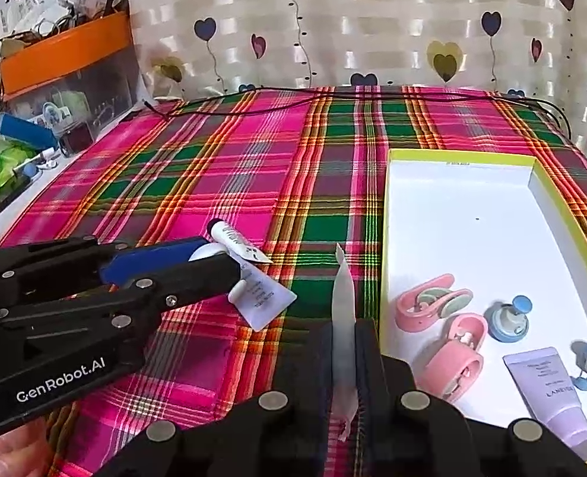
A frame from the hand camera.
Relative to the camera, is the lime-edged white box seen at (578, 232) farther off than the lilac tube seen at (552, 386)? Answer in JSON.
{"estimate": true}
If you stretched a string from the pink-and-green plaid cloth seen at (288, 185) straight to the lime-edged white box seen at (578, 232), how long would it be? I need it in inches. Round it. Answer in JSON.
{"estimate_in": 11}
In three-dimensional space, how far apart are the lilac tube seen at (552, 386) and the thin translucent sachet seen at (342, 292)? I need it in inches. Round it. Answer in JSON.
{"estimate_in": 5}
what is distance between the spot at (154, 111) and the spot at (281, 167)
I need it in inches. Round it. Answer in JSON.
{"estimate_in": 16}
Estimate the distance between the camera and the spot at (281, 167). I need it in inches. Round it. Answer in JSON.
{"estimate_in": 16}
